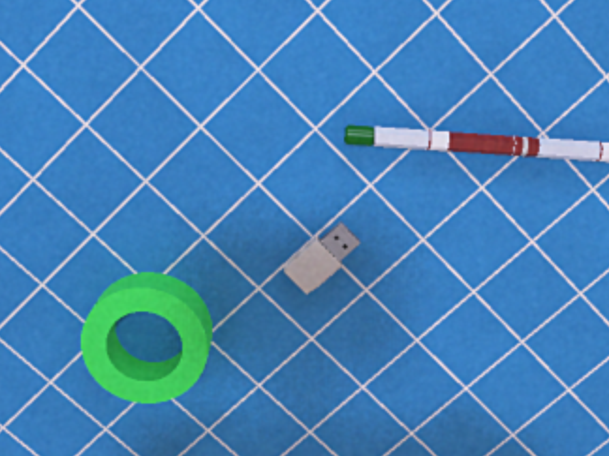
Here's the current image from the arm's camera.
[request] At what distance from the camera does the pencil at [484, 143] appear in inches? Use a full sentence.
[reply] The camera sees the pencil at [484, 143] at a depth of 14.2 inches.
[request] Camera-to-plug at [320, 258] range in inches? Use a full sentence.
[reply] The distance between the lens and the plug at [320, 258] is 14.8 inches.
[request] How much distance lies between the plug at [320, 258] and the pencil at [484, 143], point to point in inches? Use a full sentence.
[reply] Taking depth into account, the plug at [320, 258] and the pencil at [484, 143] are 3.2 inches apart.
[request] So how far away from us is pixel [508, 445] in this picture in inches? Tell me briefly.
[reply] The range from the camera to pixel [508, 445] is 16.1 inches.
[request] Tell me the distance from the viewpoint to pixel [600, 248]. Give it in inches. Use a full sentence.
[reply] From where the picture was taken, pixel [600, 248] is about 15.0 inches away.
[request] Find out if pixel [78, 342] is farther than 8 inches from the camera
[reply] Yes
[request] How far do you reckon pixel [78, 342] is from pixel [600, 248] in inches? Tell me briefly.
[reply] The distance from pixel [78, 342] to pixel [600, 248] is 9.1 inches.
